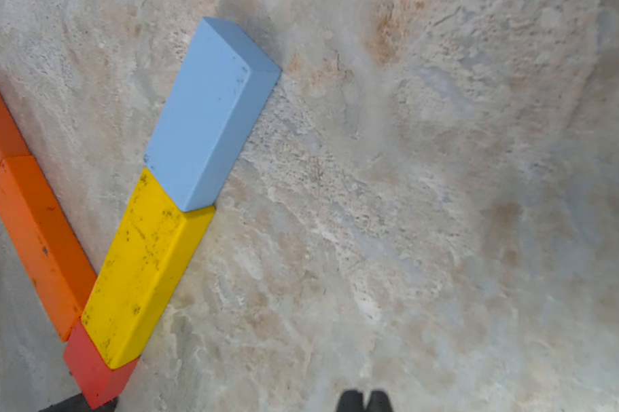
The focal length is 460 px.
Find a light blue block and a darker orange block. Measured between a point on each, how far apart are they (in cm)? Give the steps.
Light blue block: pixel (228, 76), depth ≈ 15.2 cm
Darker orange block: pixel (51, 254), depth ≈ 22.2 cm
Difference in the image plane ≈ 12.7 cm
Depth difference = 22.2 - 15.2 = 7.0 cm
Distance = sqrt(difference in the image plane^2 + depth difference^2) = sqrt(12.7^2 + 7.0^2) = 14.5 cm
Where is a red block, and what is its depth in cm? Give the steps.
Pixel: (101, 381)
Opposite edges: (65, 351), (124, 388)
Apparent size = sqrt((124 - 65)^2 + (388 - 351)^2) = 70 px
Real size ≈ 3.3 cm
Depth = focal length * real size / apparent size = 460 * 3.3 / 70 = 21.7 cm
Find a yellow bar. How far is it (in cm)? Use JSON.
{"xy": [160, 234], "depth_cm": 17.7}
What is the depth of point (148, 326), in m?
0.20
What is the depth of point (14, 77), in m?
0.25
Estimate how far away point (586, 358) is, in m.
0.12
